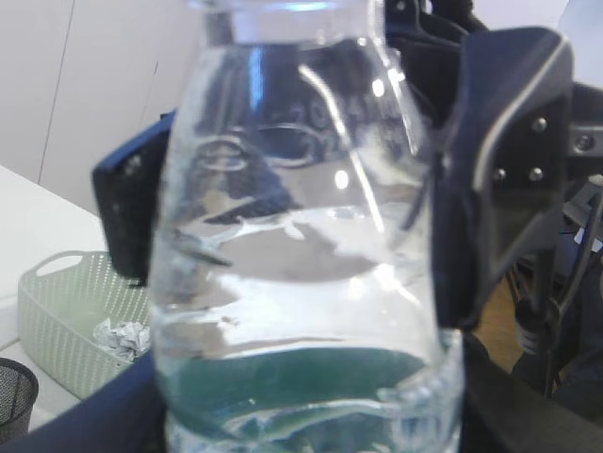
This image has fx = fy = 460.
The depth of point column 72, row 52 is 4.0 feet.
The depth of point column 55, row 342 is 1.7 feet.
The depth of point column 7, row 55 is 3.4 feet.
Out of point column 115, row 101 and point column 51, row 95, the one further from the camera is point column 115, row 101.
